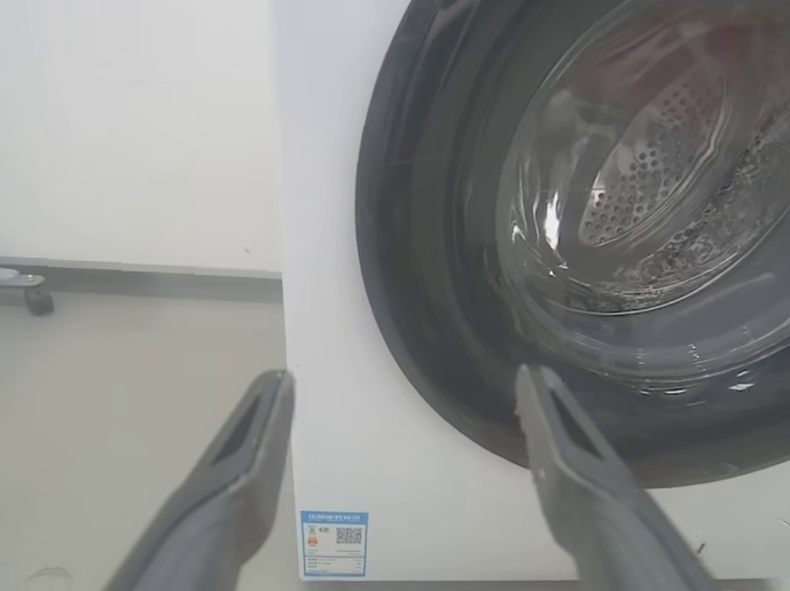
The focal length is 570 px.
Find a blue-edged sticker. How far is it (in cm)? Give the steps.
Position in the image: (336, 545)
Opposite edges: (302, 544), (366, 544)
Size in pixels = 366 - 302 = 64 px
True size ~ 6.7 cm
Depth = focal length * true size / size in pixels = 570 * 6.7 / 64 = 59.7 cm
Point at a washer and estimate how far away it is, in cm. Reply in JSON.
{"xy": [687, 133], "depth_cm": 38.4}
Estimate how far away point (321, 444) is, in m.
0.509
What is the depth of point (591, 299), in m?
0.446
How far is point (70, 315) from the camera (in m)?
1.109
